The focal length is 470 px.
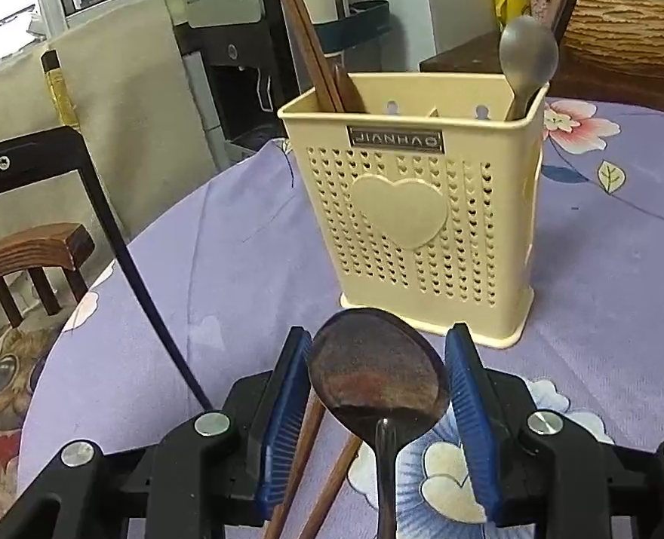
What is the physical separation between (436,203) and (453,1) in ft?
2.711

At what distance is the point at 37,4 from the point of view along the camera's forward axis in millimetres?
764

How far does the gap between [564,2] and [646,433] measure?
0.241 meters

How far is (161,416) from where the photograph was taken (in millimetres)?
297

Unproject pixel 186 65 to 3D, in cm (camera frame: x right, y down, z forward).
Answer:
(-36.6, -48.6, 101.5)

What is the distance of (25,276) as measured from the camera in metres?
0.906

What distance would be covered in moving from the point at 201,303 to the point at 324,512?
21.7 centimetres

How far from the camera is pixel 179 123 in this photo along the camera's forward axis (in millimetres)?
1060

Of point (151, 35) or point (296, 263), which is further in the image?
point (151, 35)

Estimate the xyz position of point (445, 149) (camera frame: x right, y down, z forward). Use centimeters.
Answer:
(5.3, -5.6, 20.9)

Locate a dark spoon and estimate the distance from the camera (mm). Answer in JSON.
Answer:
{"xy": [379, 381], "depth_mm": 116}

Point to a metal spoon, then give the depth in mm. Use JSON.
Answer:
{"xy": [526, 57], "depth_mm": 203}

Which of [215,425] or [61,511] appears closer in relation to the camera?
[61,511]

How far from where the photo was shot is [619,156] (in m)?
0.411

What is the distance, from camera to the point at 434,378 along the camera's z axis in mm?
115

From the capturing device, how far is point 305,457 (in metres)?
0.253

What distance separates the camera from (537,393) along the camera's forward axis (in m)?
0.247

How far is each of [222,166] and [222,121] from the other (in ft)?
0.432

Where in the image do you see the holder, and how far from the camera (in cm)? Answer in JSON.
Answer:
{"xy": [420, 223], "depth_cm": 24.9}

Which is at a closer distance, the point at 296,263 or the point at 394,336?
the point at 394,336
